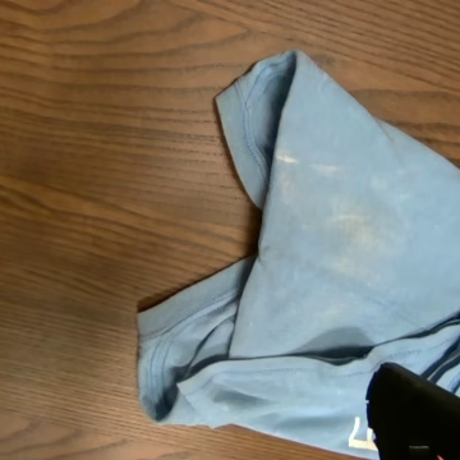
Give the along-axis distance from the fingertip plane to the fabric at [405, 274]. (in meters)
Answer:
Approx. 0.153 meters
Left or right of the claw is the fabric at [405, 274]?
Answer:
Right
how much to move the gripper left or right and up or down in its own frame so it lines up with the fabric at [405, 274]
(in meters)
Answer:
Right by 0.146 meters / down by 0.067 meters
